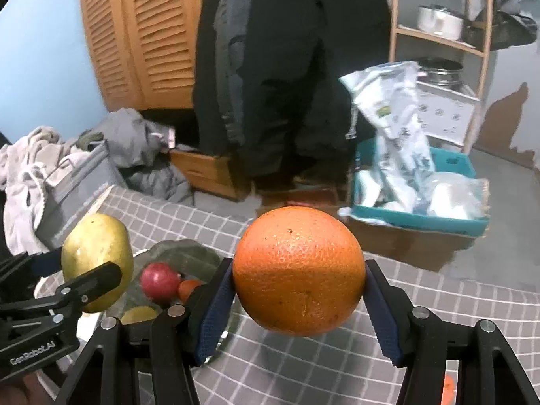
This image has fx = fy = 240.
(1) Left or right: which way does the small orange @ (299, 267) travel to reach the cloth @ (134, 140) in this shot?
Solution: Left
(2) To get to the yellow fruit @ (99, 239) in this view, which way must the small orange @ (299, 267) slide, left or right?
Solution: Left
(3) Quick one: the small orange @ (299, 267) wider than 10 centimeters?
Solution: No
